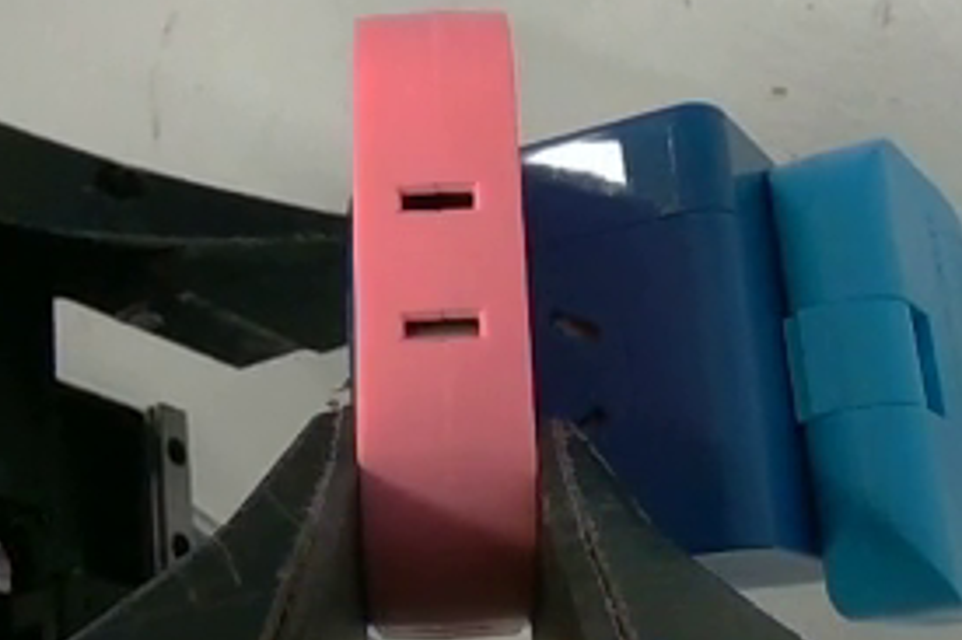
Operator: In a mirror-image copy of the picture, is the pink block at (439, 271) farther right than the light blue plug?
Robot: yes
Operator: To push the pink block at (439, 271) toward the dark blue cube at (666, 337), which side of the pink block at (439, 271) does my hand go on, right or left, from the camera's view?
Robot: left
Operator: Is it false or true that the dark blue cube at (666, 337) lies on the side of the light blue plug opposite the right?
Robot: true
